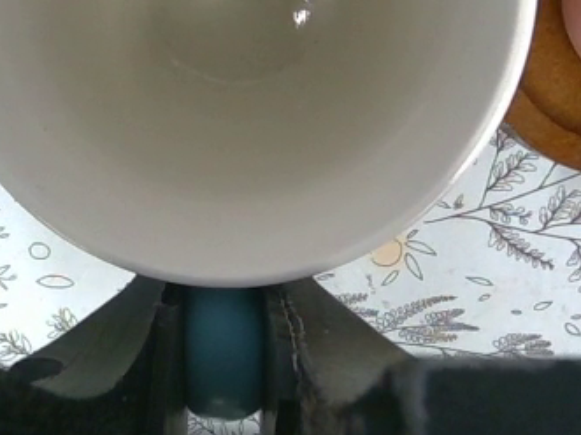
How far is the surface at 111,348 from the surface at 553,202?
About 18.0 centimeters
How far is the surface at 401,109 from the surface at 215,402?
About 5.5 centimeters
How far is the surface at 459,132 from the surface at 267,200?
About 3.0 centimeters
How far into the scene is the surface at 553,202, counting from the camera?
About 22.7 centimeters
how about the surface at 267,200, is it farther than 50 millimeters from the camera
Yes
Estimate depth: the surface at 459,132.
About 9.7 centimeters
